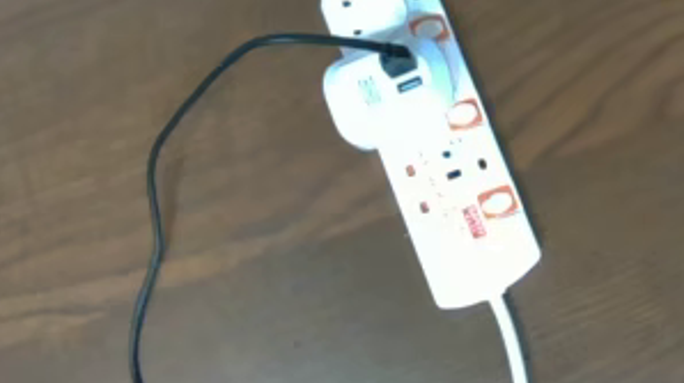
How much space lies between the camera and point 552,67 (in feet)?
1.47

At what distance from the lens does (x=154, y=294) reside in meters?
0.47

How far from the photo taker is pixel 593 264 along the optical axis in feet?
1.41

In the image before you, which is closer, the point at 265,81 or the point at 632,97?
the point at 632,97

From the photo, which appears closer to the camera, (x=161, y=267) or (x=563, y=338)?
(x=563, y=338)

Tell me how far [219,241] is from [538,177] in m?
0.20

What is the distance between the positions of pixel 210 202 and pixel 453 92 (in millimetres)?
169

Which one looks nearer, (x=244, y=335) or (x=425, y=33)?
(x=425, y=33)

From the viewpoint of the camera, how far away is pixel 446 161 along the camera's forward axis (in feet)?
1.39

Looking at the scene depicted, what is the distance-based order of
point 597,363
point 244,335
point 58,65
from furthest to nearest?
point 58,65 → point 244,335 → point 597,363

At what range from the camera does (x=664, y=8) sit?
0.44 m

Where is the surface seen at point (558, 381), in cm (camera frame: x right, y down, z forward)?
(12.5, 11.0, 42.7)

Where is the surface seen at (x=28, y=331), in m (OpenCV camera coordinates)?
(-0.200, 0.090, 0.482)

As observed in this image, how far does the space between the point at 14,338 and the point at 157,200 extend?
0.13m

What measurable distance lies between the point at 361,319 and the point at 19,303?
0.731 feet

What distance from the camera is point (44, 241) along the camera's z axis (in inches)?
19.15

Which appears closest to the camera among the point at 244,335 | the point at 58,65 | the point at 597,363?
the point at 597,363

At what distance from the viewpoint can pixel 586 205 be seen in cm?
43.5

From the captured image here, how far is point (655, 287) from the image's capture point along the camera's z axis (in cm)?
42.4

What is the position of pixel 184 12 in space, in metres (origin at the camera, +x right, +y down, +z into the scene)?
(-0.102, -0.117, 0.486)

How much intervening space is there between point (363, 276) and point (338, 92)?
11.5 cm

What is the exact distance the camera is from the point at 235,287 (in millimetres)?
464

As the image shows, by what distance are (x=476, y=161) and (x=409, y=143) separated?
0.04 meters
